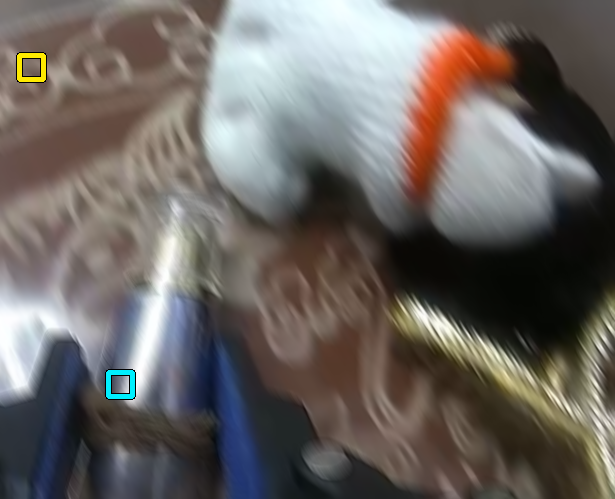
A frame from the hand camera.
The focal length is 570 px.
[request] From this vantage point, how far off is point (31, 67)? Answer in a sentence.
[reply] From the viewpoint of this photo, point (31, 67) is 0.170m away.
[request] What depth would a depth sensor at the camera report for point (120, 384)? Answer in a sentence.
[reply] The camera depth at point (120, 384) is 0.108m.
